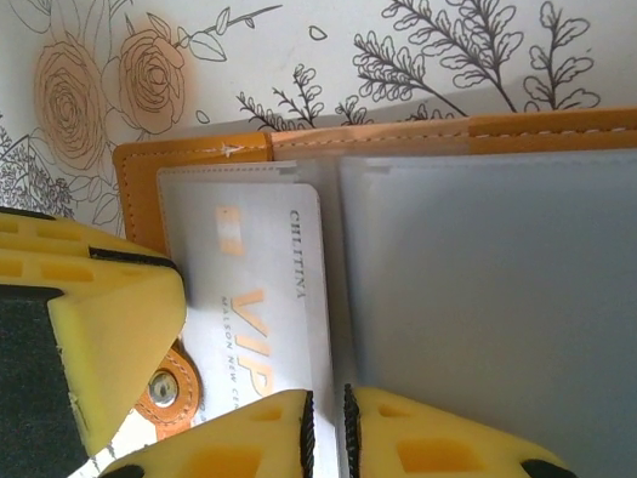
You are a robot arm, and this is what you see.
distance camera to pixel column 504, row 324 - 0.073 m
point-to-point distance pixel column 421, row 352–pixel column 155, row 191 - 0.083 m
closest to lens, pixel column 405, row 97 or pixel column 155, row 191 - pixel column 405, row 97
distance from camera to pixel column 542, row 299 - 0.069 m
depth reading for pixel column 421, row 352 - 0.083 m
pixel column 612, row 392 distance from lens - 0.067 m
